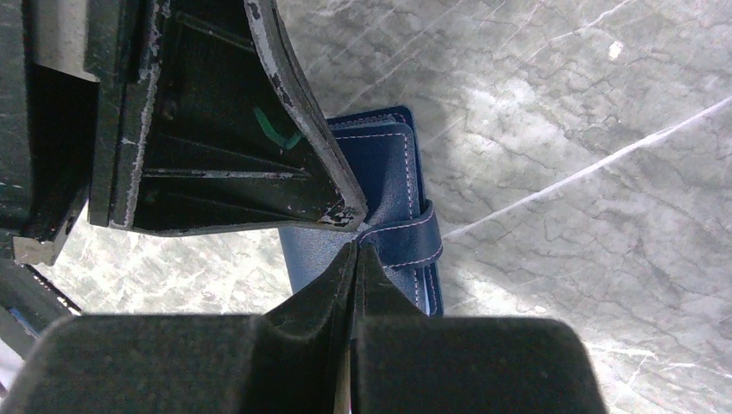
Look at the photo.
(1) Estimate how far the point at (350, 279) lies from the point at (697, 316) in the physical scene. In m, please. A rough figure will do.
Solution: It's about 0.14 m.
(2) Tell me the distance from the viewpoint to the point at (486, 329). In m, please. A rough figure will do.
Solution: 0.03 m from the camera.
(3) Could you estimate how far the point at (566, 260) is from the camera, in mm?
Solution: Its depth is about 157 mm.
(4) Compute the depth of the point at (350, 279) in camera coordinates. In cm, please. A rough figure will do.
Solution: I'd estimate 10 cm.
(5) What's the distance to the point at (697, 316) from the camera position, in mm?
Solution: Depth: 146 mm.
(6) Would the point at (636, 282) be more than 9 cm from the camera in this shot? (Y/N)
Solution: Y
